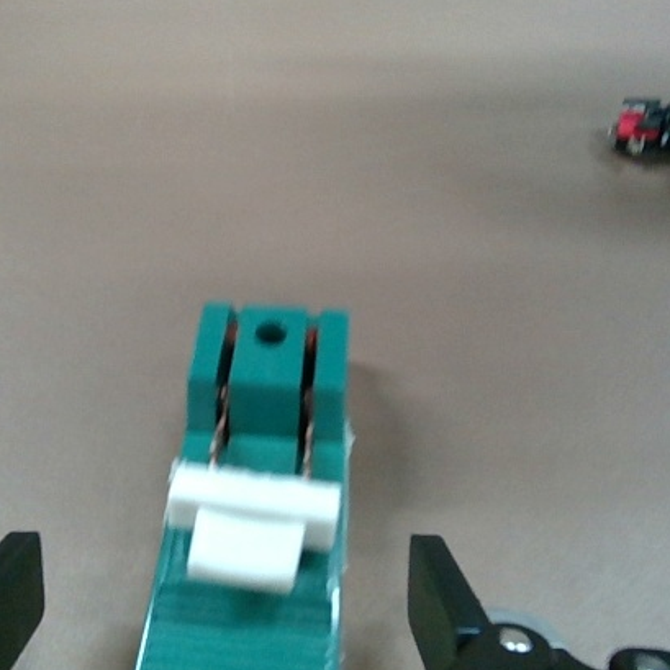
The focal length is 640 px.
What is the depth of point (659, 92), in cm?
33.5
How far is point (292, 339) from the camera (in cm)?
16.9
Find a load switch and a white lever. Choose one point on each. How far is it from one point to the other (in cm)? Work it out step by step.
Load switch: pixel (269, 364), depth ≈ 16.4 cm
White lever: pixel (253, 526), depth ≈ 13.9 cm
Gap across the image ≈ 3.4 cm
Depth gap = 16.4 − 13.9 = 2.5 cm
Straight-line distance = √(gap across the image² + depth gap²) = √(3.4² + 2.5²) = 4.2 cm
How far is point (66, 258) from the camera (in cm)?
26.3
